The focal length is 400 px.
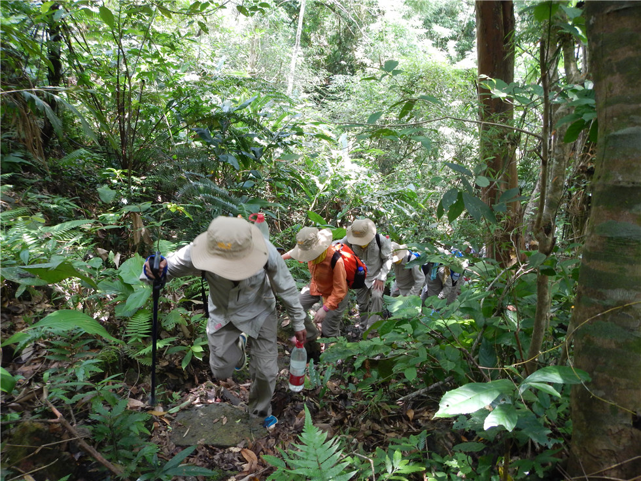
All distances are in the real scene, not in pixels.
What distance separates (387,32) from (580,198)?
16618 mm

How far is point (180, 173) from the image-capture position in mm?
6715

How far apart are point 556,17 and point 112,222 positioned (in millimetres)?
5281

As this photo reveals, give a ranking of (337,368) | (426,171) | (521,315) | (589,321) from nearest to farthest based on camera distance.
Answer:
1. (589,321)
2. (521,315)
3. (337,368)
4. (426,171)

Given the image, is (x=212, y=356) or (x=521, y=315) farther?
(x=212, y=356)

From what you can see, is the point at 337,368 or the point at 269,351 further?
the point at 337,368

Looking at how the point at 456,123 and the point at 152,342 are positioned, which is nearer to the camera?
the point at 152,342

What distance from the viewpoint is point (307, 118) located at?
29.8 ft

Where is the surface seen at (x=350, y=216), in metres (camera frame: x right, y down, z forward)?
(0.70, -0.57, 9.35)

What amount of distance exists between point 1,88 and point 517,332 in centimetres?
582

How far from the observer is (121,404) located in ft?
10.1

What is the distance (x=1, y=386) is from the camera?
1.52m

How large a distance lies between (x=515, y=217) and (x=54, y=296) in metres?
4.79

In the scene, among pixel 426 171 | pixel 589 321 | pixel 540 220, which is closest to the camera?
pixel 589 321

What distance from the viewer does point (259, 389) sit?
395cm

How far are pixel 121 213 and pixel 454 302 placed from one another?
4601 mm

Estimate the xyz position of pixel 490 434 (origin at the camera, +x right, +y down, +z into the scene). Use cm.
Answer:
(98, 111, 227)

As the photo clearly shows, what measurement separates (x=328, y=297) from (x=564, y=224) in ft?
9.64

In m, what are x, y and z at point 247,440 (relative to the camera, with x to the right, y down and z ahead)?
(-0.67, 1.85, 3.65)

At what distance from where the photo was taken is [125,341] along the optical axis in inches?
166

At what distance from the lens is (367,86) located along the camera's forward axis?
14797mm

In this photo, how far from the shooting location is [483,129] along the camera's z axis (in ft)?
11.6

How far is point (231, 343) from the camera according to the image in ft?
13.2
